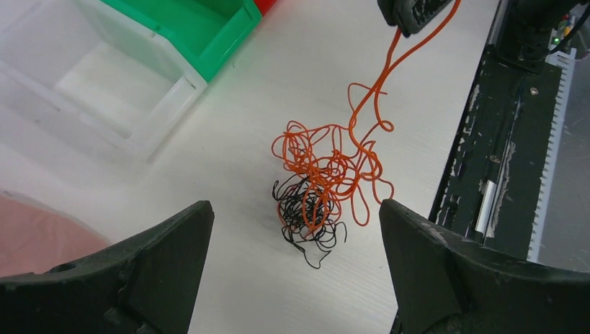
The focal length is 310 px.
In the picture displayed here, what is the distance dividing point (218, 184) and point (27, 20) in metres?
0.261

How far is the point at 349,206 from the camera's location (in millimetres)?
368

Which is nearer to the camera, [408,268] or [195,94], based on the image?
[408,268]

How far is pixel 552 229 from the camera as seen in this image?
1.226 feet

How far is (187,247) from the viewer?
114 millimetres

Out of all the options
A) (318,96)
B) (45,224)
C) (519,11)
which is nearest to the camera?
(45,224)

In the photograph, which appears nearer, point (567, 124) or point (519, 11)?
point (567, 124)

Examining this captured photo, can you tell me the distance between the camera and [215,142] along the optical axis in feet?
1.253

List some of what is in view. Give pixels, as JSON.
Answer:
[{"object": "cables", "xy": [320, 188]}]

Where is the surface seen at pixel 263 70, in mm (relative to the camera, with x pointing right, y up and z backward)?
(-42, 129, -417)

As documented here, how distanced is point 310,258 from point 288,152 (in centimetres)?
12.9

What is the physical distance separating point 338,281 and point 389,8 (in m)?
0.303

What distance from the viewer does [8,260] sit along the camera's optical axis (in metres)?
0.308

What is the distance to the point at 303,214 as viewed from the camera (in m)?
0.345

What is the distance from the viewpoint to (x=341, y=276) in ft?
1.128

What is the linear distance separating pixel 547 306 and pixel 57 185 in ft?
1.431

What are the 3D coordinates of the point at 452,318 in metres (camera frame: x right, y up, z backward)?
(0.040, -0.039, -0.078)

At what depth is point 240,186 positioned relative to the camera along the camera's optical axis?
36.7 cm
